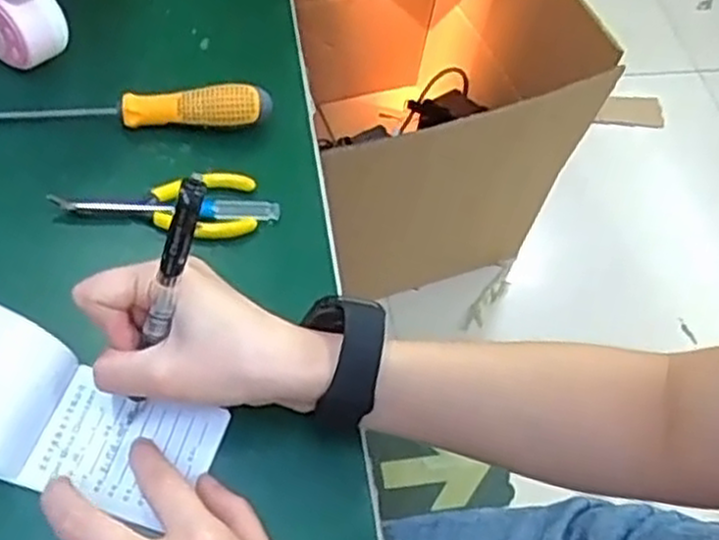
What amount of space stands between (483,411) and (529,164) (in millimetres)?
665

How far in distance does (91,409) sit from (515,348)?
225 millimetres

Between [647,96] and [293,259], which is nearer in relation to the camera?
[293,259]

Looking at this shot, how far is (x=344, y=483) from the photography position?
0.40 meters

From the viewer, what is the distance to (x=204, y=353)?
361 millimetres

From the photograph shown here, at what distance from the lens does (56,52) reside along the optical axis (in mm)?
508

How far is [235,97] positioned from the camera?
0.49m

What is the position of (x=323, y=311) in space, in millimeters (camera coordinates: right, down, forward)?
(-19, 21, 396)

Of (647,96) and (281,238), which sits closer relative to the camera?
(281,238)

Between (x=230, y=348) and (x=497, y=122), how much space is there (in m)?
0.61

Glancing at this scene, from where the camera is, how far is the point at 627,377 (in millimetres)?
411

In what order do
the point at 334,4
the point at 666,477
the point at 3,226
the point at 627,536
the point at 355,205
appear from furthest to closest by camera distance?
the point at 334,4, the point at 355,205, the point at 627,536, the point at 3,226, the point at 666,477

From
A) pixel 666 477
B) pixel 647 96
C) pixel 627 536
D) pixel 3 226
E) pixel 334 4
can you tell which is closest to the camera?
pixel 666 477

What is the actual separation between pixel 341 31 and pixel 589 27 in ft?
1.50

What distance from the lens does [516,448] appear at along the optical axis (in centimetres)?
41.4

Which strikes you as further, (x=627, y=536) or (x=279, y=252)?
(x=627, y=536)

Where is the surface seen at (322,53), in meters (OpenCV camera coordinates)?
(-0.066, -0.382, 1.357)

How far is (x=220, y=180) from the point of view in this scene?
1.579 ft

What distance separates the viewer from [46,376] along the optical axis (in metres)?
0.39

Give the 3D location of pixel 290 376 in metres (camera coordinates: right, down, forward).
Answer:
(-0.033, 0.051, 0.373)

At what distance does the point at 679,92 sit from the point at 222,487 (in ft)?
4.51

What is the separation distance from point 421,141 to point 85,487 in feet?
1.95

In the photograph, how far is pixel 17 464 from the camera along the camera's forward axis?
380mm
